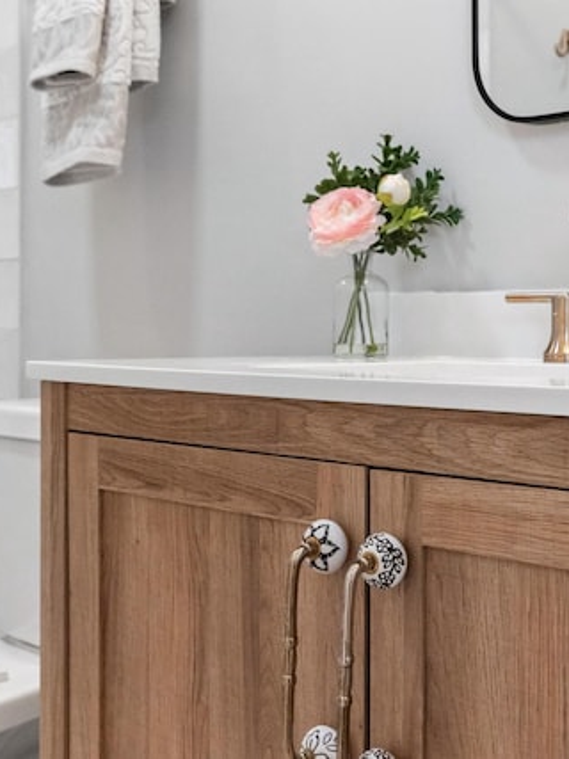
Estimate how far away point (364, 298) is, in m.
1.299
